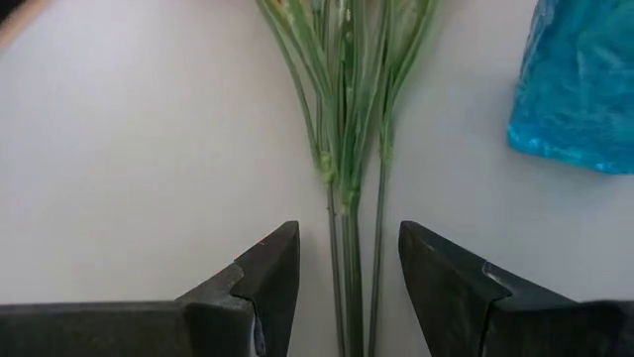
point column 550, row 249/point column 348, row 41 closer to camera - Point column 550, row 249
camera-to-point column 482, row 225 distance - 0.113m
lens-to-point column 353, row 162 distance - 0.124m
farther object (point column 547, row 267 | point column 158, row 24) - Point column 158, row 24
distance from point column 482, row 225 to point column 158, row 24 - 0.196m
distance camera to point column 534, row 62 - 0.081m
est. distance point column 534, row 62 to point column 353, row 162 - 0.064m
